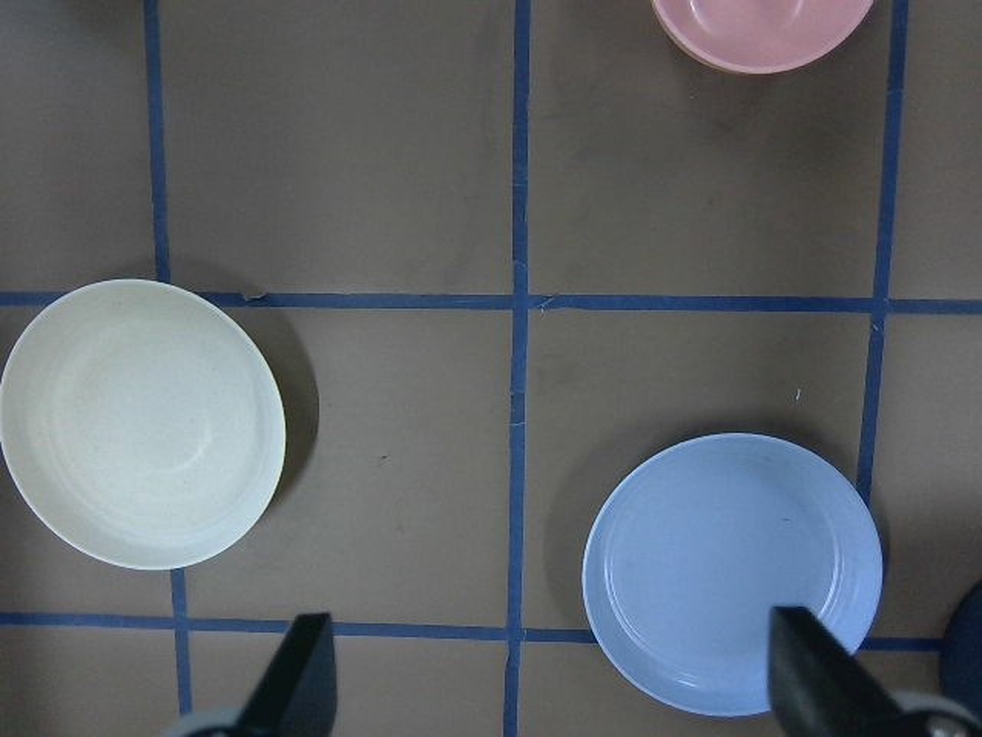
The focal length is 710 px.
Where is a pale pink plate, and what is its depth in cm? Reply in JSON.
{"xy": [752, 37], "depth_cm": 44.7}
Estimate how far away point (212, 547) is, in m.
0.500
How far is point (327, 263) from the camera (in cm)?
48.8
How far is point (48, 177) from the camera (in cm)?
48.9
